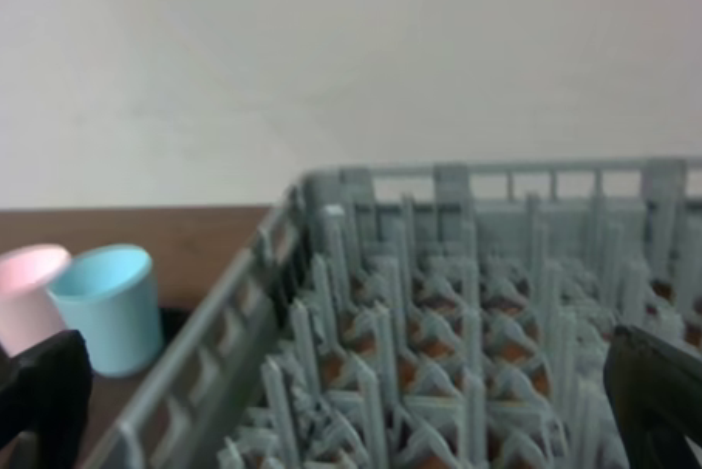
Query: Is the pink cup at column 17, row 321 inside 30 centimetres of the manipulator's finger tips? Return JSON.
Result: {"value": false}
